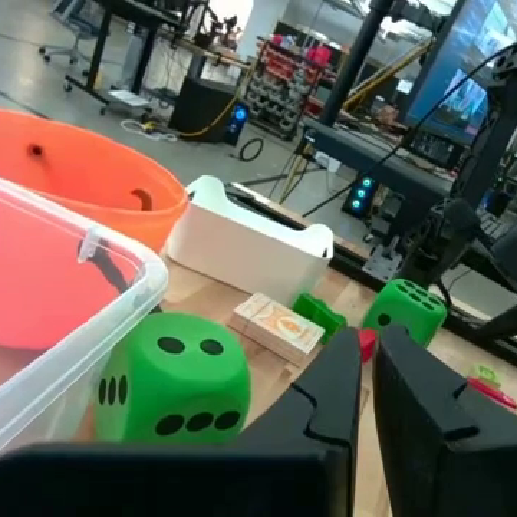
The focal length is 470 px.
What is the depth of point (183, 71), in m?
4.952
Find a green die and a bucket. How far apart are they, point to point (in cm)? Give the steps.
Green die: at (171, 399), depth ≈ 26.6 cm
Bucket: at (6, 285), depth ≈ 28.3 cm
Gap across the image ≈ 12.5 cm
Depth gap = 28.3 - 26.6 = 1.7 cm
Straight-line distance = sqrt(gap across the image^2 + depth gap^2) = sqrt(12.5^2 + 1.7^2) = 12.6 cm
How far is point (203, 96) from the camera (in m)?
4.621
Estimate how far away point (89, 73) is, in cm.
428.3
